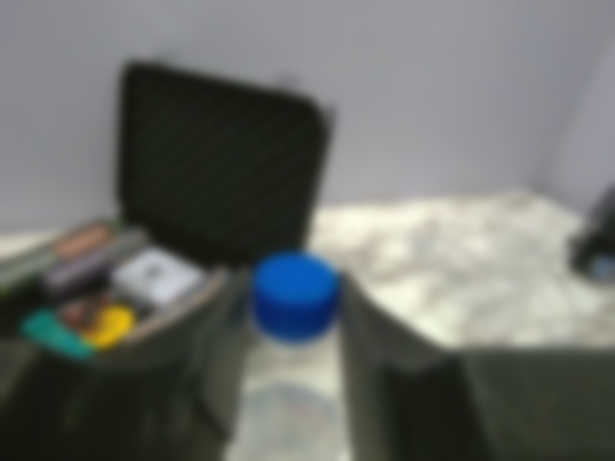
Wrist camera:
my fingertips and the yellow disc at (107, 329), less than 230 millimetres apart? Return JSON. {"estimate": false}
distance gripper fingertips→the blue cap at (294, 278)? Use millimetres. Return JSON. {"estimate_mm": 17}
